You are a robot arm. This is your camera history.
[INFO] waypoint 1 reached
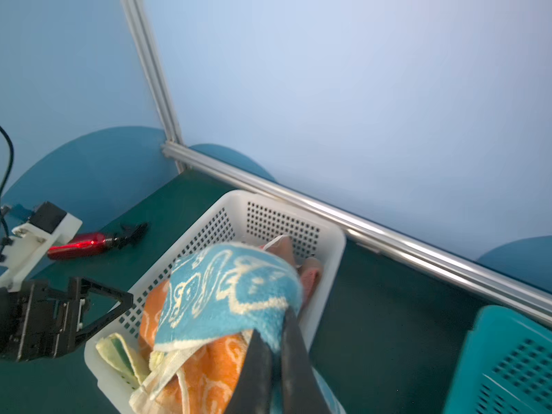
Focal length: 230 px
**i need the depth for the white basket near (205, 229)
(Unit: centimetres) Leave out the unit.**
44

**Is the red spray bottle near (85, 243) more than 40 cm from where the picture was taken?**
Yes

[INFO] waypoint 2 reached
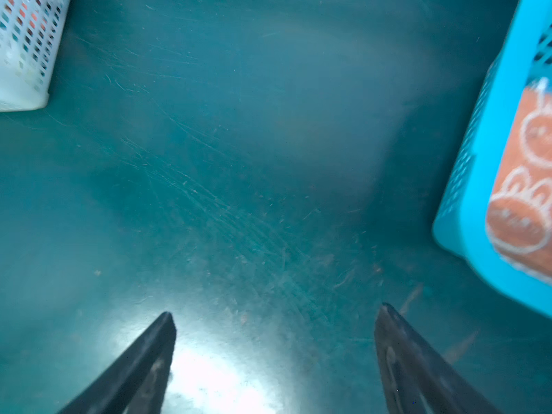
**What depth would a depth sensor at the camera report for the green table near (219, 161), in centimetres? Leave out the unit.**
26

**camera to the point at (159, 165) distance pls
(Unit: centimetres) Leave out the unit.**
26

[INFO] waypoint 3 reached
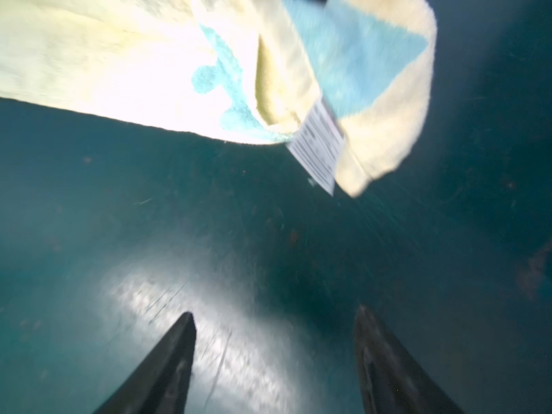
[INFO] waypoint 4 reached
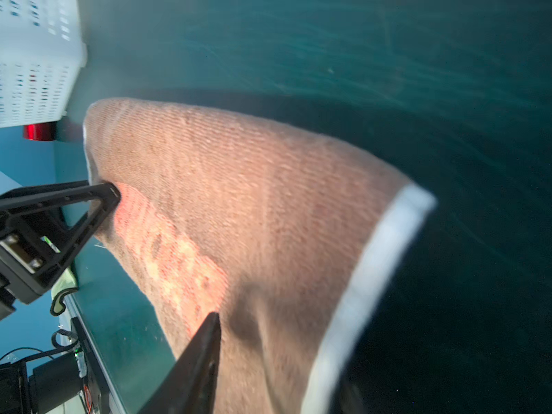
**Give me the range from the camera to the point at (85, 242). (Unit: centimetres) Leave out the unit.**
17

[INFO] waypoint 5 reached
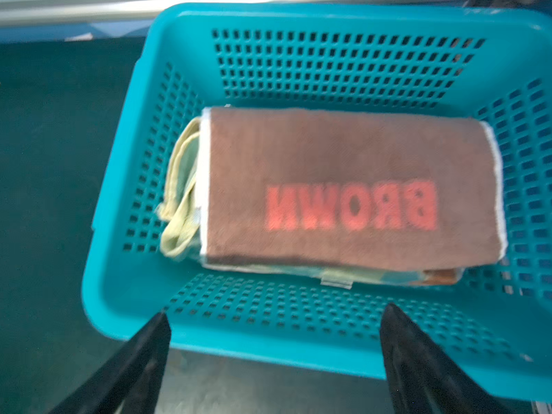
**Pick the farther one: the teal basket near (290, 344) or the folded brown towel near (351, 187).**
folded brown towel

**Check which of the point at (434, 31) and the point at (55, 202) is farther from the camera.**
point at (55, 202)

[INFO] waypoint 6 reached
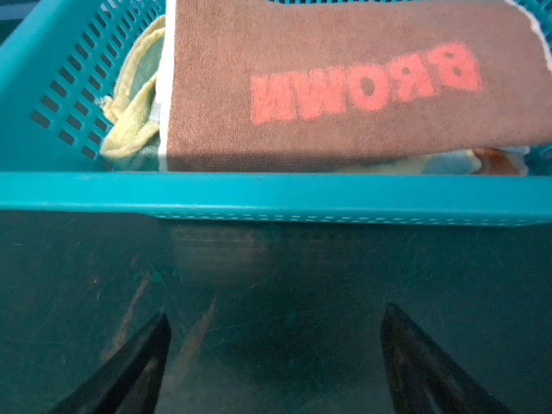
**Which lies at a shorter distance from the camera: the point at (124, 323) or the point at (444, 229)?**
point at (124, 323)

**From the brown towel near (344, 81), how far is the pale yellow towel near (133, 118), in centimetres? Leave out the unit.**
14

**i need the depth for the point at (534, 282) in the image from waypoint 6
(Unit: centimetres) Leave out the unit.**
17

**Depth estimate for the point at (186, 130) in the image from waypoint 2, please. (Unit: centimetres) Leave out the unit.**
26

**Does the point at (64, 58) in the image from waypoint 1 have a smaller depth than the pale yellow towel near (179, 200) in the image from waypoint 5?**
No

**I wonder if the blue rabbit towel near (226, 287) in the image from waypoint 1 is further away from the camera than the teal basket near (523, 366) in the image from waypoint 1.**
No

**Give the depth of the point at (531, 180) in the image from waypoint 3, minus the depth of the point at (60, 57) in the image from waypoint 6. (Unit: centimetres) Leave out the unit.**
3

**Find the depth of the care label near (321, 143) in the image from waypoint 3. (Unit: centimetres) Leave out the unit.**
14

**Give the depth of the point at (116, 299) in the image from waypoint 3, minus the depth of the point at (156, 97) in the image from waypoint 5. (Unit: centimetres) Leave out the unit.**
-4

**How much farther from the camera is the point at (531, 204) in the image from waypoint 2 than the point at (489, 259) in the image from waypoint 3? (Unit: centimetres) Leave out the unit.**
6

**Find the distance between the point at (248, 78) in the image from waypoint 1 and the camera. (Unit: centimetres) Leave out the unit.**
46

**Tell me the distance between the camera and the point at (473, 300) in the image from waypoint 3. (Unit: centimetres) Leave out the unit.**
15

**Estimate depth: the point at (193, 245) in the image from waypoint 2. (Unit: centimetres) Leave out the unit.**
24

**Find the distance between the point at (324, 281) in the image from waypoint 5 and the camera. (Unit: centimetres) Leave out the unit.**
24

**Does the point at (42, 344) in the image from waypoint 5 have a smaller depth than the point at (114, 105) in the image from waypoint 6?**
No

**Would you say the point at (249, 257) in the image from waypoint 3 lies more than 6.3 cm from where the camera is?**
Yes

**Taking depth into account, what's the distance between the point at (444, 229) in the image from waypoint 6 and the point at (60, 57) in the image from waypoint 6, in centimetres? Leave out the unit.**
27

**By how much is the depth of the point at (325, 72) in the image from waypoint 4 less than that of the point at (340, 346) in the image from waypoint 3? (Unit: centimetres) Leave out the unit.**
6

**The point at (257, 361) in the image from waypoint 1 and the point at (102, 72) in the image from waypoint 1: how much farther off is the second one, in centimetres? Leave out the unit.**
43

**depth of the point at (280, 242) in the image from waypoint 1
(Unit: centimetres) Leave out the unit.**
44

